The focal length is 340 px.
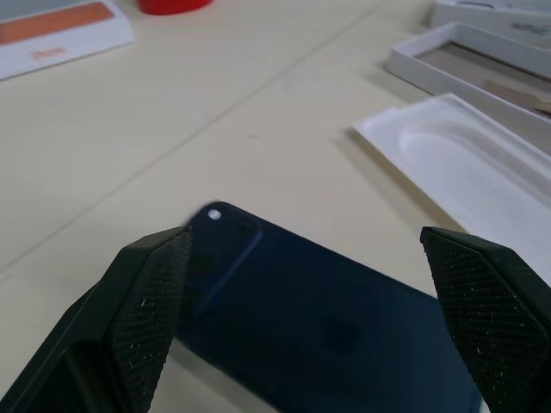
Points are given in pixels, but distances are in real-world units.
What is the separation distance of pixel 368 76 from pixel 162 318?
0.300m

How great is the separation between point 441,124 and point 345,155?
77 mm

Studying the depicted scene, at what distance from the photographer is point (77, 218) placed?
0.205 meters

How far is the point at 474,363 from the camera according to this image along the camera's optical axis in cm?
7.6

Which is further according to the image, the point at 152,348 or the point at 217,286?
the point at 217,286

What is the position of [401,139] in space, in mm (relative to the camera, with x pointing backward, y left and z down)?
(-241, -89, -48)

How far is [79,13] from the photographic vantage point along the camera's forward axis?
0.362 m

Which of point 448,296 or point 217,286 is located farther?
point 217,286

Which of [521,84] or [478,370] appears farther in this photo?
[521,84]

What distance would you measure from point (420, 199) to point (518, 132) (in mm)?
108

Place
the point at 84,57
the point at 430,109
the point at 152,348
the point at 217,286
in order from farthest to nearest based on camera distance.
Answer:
the point at 84,57, the point at 430,109, the point at 217,286, the point at 152,348

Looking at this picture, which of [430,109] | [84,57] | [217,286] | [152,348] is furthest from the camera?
[84,57]

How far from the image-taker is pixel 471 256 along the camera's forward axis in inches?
3.04

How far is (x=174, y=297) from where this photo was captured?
0.087m

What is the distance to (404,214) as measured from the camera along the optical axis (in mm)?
203

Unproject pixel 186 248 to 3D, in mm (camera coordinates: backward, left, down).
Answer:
(-98, 27, 12)

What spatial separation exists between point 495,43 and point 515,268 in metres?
0.330

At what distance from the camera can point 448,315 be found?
8.8 centimetres

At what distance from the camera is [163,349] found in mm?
78

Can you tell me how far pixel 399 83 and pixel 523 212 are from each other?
0.159 metres

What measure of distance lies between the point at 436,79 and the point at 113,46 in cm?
33.3

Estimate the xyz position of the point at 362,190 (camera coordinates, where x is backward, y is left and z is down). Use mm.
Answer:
(-218, -55, -10)

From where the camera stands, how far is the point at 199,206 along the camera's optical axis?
0.207m
